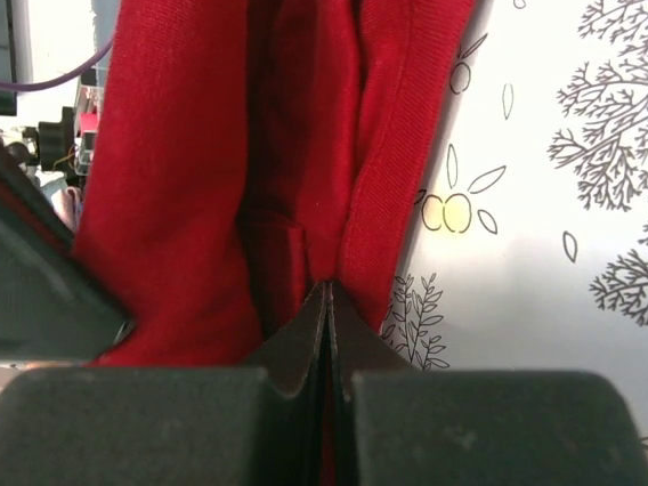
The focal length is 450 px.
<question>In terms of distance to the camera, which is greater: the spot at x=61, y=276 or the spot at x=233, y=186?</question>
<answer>spot at x=233, y=186</answer>
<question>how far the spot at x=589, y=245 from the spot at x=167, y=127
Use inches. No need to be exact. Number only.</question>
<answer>3</answer>
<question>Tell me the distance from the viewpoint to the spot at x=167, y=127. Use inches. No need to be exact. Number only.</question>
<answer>4</answer>
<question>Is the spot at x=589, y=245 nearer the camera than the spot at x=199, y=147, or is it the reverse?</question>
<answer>spot at x=589, y=245</answer>
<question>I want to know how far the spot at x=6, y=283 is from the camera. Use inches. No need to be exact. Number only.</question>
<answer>3</answer>
